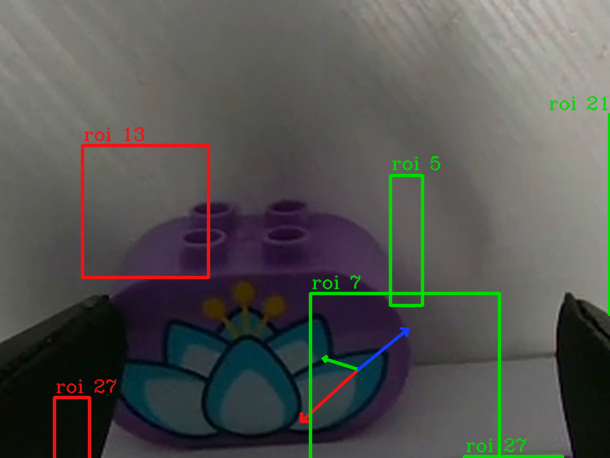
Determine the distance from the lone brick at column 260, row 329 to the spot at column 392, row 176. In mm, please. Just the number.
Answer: 46
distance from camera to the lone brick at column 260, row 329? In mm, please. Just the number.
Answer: 155
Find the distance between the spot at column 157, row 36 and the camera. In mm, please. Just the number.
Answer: 166
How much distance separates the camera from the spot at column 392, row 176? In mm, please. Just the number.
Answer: 177
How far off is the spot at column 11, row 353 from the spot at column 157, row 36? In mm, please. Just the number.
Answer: 77
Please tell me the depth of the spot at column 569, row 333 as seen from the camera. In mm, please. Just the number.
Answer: 137
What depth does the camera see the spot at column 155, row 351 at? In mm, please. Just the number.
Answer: 157
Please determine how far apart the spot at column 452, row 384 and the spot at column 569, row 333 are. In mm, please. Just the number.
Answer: 51
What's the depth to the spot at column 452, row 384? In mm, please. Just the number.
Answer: 183
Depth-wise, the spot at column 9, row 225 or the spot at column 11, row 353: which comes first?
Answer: spot at column 11, row 353
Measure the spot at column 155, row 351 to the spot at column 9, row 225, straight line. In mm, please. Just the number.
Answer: 50
